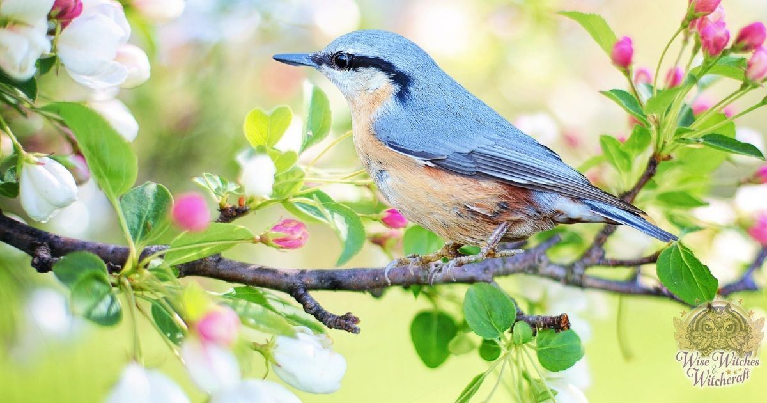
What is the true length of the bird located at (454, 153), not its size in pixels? 135 mm
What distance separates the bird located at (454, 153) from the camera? 336 mm
